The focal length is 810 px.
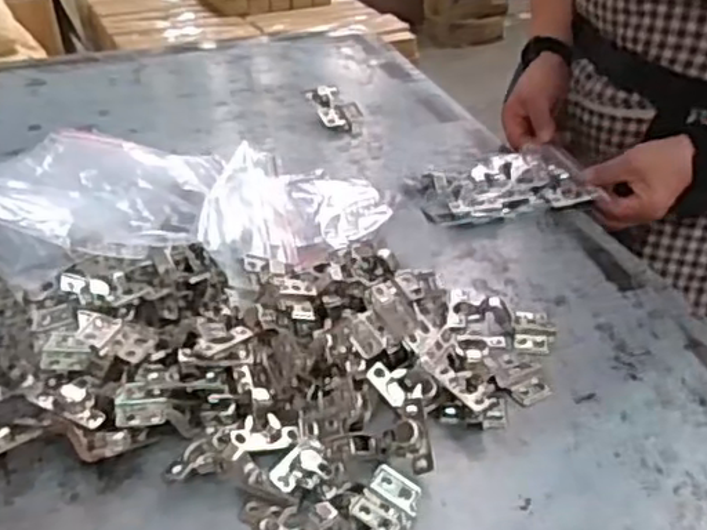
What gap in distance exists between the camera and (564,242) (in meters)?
0.760

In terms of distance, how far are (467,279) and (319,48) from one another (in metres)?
0.652

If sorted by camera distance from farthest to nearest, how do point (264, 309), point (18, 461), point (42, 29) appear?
point (42, 29) > point (264, 309) > point (18, 461)

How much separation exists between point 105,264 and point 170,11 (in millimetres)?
2315

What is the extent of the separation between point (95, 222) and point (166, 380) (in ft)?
0.630

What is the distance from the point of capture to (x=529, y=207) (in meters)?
0.803

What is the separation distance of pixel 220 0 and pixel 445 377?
238.0 cm

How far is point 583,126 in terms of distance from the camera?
0.908m

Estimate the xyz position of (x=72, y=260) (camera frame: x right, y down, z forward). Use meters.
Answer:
(-0.239, -0.004, 0.696)

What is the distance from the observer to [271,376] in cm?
57.5

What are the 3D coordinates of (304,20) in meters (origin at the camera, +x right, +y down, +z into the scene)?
(-0.157, -0.789, 2.642)

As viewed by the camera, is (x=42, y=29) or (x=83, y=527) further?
(x=42, y=29)

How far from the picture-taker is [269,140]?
3.140 feet

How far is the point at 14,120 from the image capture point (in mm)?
1028

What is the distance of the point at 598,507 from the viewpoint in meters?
0.496

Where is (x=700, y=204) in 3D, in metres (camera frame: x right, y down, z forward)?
(0.369, -0.064, 0.857)

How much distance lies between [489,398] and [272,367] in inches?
6.17

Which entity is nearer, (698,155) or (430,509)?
(430,509)

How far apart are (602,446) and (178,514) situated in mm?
281

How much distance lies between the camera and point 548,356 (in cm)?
61.5

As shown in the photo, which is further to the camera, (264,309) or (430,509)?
(264,309)

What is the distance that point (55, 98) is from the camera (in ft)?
3.550

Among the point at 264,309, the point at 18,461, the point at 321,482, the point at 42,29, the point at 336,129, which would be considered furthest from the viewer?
the point at 42,29
